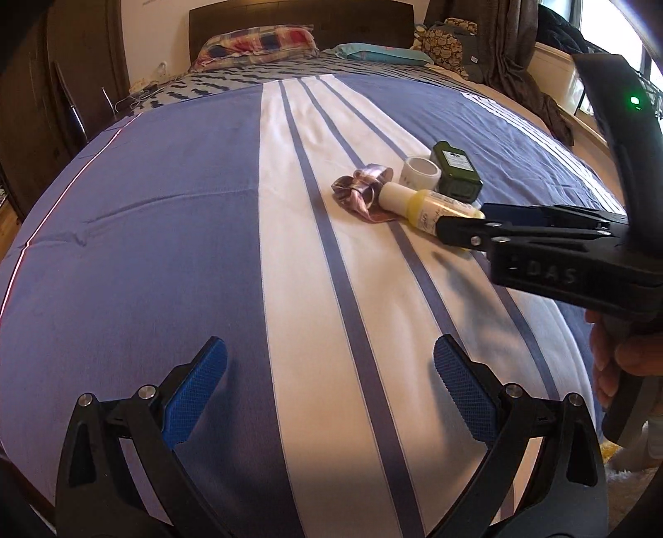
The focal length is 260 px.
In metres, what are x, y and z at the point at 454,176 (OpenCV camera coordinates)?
(0.106, -0.078, 0.193)

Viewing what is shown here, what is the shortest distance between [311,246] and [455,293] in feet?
0.324

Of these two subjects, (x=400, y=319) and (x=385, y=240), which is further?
(x=385, y=240)

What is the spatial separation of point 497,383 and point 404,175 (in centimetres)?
17.9

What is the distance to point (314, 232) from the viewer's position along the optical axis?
0.178 metres

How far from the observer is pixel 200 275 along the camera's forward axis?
0.153 metres

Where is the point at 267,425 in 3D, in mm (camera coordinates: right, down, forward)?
(-30, 74, 100)

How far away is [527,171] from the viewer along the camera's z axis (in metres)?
0.271

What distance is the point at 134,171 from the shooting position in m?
0.252

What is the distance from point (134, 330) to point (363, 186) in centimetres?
19.2

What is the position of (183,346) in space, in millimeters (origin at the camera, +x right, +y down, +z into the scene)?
(-84, 45, 121)

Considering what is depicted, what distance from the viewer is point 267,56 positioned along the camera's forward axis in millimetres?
903

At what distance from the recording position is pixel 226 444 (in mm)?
91

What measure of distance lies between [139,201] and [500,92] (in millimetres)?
1525

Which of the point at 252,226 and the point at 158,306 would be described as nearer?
the point at 158,306

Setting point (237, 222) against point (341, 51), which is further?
point (341, 51)

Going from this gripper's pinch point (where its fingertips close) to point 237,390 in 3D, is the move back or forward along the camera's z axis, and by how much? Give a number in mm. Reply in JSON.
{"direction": "back", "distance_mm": 21}

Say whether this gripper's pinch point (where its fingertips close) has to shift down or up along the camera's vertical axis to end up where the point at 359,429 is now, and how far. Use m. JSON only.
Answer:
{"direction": "down", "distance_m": 0.040}

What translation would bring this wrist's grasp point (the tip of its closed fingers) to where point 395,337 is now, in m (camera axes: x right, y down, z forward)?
(0.034, 0.003, 0.000)

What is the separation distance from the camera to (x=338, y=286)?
5.92 inches

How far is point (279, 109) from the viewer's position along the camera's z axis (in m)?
0.371

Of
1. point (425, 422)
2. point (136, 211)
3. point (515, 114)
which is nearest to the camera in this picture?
point (425, 422)

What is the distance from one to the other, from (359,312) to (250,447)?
0.302 ft

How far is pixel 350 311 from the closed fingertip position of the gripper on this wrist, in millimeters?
17

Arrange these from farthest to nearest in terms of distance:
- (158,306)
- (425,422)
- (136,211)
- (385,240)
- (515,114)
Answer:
(515,114) → (136,211) → (385,240) → (158,306) → (425,422)

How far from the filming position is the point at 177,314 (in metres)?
0.134

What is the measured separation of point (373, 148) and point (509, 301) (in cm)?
21.3
